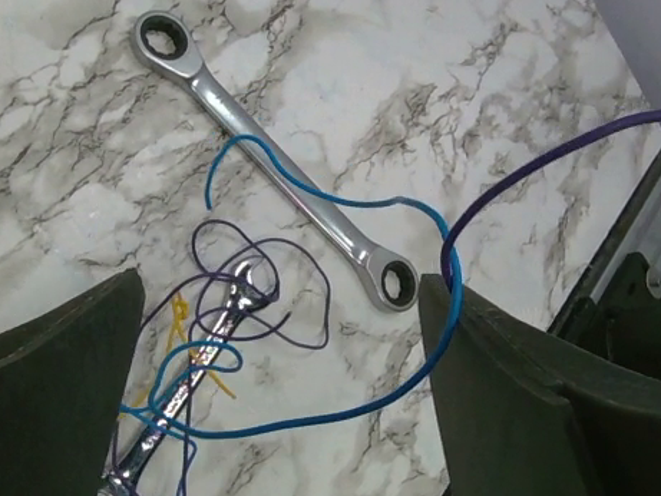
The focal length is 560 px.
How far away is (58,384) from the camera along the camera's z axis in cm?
8.2

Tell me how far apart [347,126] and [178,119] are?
4.60 inches

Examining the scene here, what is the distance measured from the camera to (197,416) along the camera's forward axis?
0.282 m

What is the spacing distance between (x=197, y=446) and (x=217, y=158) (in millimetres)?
151

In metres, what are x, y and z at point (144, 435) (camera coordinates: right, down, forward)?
(-0.087, 0.087, 0.262)

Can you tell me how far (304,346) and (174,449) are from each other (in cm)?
8.3

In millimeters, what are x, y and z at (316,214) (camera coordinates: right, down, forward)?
(-9, -20, 336)

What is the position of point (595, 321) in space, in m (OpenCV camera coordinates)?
(0.224, 0.062, 0.485)

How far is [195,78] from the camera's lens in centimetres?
30.2

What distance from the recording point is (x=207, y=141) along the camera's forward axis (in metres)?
0.309

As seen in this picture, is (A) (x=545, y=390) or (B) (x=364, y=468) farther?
(B) (x=364, y=468)

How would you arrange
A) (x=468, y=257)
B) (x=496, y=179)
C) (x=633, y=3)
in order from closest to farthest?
(x=468, y=257) → (x=496, y=179) → (x=633, y=3)

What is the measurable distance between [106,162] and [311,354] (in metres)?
0.154

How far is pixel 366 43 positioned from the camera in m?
0.393

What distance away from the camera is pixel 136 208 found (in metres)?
0.281

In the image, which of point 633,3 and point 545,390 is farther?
point 633,3

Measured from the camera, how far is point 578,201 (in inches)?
20.02

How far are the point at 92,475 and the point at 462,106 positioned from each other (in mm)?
402

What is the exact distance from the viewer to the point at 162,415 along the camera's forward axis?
271 mm

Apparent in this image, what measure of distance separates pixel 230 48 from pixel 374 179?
0.126m

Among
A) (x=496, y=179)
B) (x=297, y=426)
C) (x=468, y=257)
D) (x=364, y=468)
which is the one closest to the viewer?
(x=297, y=426)

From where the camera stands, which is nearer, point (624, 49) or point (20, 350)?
point (20, 350)

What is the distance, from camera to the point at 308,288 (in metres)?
0.332
